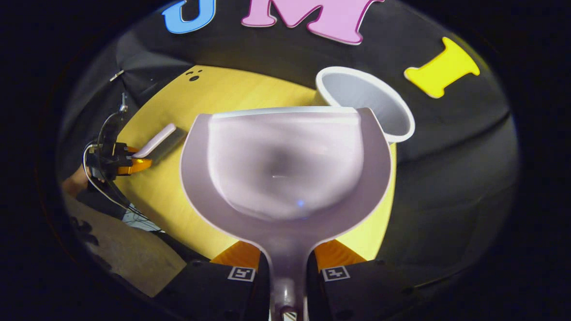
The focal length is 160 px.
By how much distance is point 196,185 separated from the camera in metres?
0.132

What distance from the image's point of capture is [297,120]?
16.7cm

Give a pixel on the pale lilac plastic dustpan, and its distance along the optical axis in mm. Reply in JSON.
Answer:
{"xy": [286, 172], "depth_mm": 168}

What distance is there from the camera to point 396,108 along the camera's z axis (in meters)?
0.292

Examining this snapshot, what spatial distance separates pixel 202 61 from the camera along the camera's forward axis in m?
0.625

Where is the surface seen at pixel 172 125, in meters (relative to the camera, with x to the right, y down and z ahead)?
(-0.329, -0.117, 0.353)

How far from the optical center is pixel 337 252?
9.0cm

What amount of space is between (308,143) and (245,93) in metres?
0.539

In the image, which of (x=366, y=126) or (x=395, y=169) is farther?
(x=395, y=169)

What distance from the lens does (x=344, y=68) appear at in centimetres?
30.5

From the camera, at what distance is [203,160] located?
15.9 centimetres

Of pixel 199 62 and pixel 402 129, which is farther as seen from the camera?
pixel 199 62

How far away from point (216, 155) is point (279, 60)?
1.823 ft

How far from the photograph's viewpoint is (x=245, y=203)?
0.155 metres

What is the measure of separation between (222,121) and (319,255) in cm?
18.3

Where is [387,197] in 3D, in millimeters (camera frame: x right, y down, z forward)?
(354, 147, 441)

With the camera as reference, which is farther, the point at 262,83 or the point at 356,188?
the point at 262,83

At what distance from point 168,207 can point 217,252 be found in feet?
0.674

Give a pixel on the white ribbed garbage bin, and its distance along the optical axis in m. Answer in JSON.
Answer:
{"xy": [368, 100], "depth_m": 0.370}

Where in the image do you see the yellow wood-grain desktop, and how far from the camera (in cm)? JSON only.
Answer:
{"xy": [170, 187], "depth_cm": 37.0}
